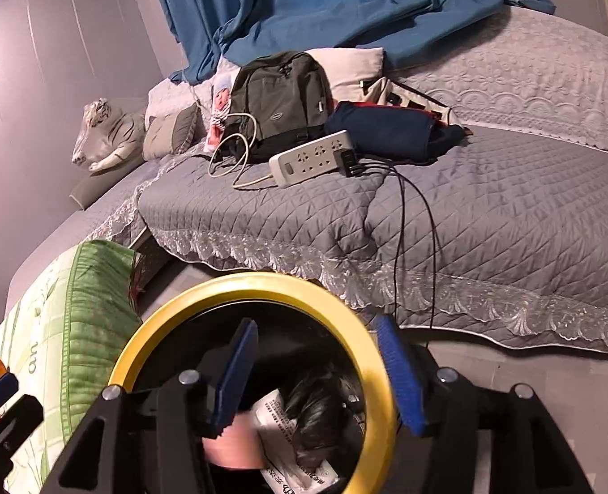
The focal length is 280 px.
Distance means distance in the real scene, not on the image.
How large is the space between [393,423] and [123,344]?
388 millimetres

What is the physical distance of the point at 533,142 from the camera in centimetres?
55.7

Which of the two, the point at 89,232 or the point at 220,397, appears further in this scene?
the point at 89,232

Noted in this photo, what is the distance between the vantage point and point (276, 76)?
0.821m

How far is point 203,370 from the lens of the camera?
8.2 cm

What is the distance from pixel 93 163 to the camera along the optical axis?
1.364 m

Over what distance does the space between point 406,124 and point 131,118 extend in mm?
1878

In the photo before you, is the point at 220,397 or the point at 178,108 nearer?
the point at 220,397

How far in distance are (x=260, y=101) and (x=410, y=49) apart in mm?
537

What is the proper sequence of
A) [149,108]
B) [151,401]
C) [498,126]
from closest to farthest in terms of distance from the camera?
[151,401], [498,126], [149,108]

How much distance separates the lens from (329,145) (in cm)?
60.4

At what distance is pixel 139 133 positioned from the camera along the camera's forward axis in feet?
5.171

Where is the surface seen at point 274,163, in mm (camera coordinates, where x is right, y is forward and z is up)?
(-68, 601, 190)

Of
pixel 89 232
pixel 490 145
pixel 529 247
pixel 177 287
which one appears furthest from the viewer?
pixel 177 287

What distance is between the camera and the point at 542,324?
396mm

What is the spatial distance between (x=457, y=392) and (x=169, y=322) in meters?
0.278

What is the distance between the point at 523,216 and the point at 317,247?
40.6cm

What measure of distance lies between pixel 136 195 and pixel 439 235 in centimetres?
118.2

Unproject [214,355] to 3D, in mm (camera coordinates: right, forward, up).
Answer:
(-33, 91, -39)

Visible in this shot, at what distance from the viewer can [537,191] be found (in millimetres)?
393

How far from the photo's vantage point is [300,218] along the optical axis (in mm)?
559

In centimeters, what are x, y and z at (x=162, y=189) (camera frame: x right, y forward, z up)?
(-53.6, 92.9, 21.8)

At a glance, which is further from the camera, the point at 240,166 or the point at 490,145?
the point at 240,166
